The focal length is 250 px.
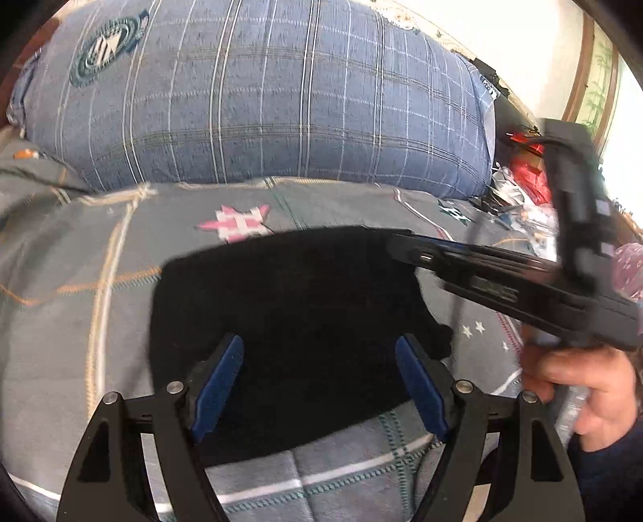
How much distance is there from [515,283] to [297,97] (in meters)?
0.434

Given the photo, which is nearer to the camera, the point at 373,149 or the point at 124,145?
the point at 124,145

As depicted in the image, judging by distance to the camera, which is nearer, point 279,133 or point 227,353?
point 227,353

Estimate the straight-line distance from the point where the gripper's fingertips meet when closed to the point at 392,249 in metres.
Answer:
0.084

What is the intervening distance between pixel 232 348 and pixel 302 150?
40.3 cm

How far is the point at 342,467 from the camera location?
0.132 m

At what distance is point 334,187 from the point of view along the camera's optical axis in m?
0.407

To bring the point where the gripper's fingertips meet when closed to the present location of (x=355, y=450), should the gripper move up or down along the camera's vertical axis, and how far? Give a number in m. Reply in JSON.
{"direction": "down", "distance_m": 0.097}

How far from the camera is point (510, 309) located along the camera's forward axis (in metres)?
0.083

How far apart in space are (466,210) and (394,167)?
223 millimetres

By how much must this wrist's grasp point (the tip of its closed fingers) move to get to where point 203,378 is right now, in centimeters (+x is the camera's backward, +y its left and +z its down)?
(5.4, 4.2, 0.5)

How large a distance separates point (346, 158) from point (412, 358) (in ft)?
1.470

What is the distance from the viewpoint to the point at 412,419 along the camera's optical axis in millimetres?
165

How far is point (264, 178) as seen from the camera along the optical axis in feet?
1.329

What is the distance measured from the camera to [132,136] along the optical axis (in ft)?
0.894

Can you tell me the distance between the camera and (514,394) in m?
0.199

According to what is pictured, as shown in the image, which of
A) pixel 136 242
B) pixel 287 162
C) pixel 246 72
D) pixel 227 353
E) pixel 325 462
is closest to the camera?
pixel 227 353

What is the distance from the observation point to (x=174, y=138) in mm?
311

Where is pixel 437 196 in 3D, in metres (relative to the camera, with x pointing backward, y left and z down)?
(-0.603, -0.323, -0.201)

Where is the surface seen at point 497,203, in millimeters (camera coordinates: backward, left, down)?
(-614, -565, -209)

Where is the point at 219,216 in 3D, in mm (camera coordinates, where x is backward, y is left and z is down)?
(-289, 126, -67)

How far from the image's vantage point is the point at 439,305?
0.834 feet

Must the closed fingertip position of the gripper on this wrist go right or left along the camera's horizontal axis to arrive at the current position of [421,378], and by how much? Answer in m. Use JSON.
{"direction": "right", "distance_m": 0.039}

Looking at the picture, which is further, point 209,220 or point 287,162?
point 287,162

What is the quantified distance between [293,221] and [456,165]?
21.13 inches

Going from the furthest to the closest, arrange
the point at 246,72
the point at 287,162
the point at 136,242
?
1. the point at 287,162
2. the point at 246,72
3. the point at 136,242

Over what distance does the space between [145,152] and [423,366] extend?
1.496 feet
